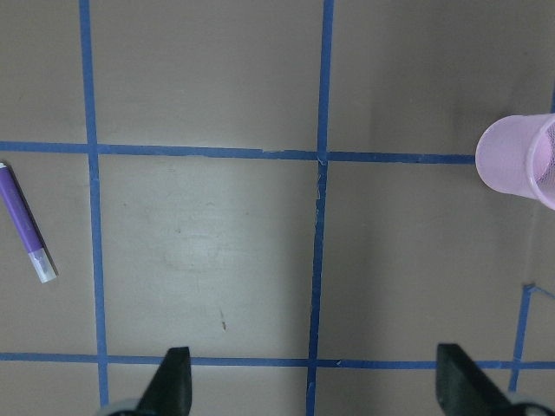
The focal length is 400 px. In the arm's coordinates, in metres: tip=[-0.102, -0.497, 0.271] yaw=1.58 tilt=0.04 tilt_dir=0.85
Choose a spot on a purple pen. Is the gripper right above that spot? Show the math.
Purple pen: at (9, 190)
Going straight down, the gripper lands at: (286, 226)
Offset right in the picture ≈ -0.288 m
Offset up in the picture ≈ 0.048 m
Picture right, in the arm's axes = (cos(yaw), sin(yaw)) = (cos(1.58), sin(1.58)) = (-0.009, 1.000)
Picture up, in the arm's axes = (-sin(yaw), cos(yaw)) = (-1.000, -0.009)
Move = offset right × picture right + offset up × picture up = -0.288 × (-0.009, 1.000) + 0.048 × (-1.000, -0.009) = (-0.045, -0.288) m
Goal = tip + move = (-0.102, -0.497) + (-0.045, -0.288) = (-0.147, -0.785) m
Length of the move = √((-0.045)² + (-0.288)²) = 0.291 m
Lined up (within 0.02 m)? 0.291 ≥ 0.02, so no
